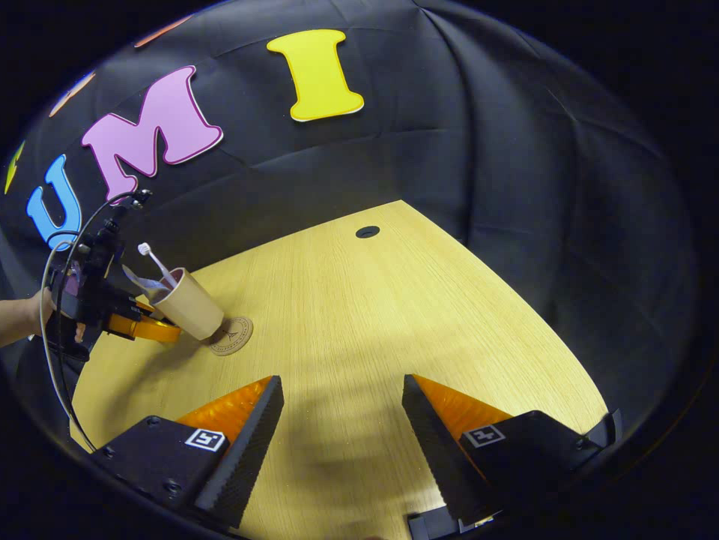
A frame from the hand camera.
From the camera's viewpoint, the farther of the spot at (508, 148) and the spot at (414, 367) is the spot at (508, 148).
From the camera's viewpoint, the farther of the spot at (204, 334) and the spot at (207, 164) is the spot at (207, 164).
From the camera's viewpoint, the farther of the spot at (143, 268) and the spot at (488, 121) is the spot at (143, 268).
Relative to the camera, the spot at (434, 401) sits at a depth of 106 millimetres.
